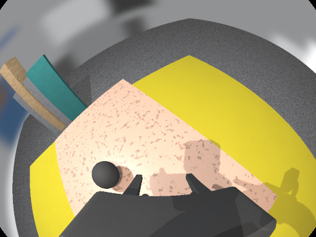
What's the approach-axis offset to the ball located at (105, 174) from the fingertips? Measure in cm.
9.2

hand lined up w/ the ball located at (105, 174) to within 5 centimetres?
no

